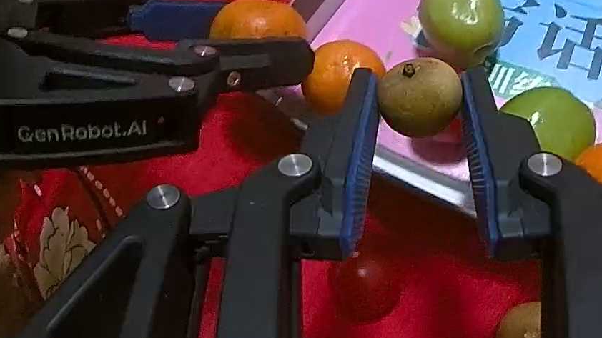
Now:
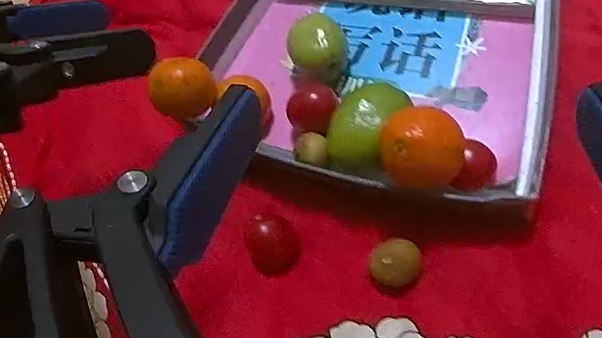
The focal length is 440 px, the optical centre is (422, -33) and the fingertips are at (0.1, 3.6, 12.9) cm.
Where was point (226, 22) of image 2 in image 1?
out of view
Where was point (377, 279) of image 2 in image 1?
out of view
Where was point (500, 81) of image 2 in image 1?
out of view
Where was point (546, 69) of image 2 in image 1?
out of view
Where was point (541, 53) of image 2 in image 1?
out of view
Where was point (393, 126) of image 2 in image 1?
[599, 152]
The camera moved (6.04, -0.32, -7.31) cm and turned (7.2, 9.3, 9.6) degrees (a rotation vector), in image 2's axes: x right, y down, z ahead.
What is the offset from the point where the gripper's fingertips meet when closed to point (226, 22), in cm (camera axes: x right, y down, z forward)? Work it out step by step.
In image 1: out of view, so can't triangulate
Depth by eye ≈ 29.7 cm
Right of the camera ≈ -14.4 cm
Down from the camera ≈ 4.0 cm
Offset = (right, down, depth) - fingertips = (-14.4, 4.0, 29.7) - (0.1, 3.6, 12.9) = (-14.5, 0.4, 16.8) cm
Between the fingers? no
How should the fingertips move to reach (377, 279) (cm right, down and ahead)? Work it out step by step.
In image 1: out of view, so can't triangulate
Depth by eye ≈ 17.4 cm
Right of the camera ≈ -2.2 cm
Down from the camera ≈ 15.2 cm
Offset = (right, down, depth) - fingertips = (-2.2, 15.2, 17.4) - (0.1, 3.6, 12.9) = (-2.3, 11.6, 4.5) cm
Between the fingers? no
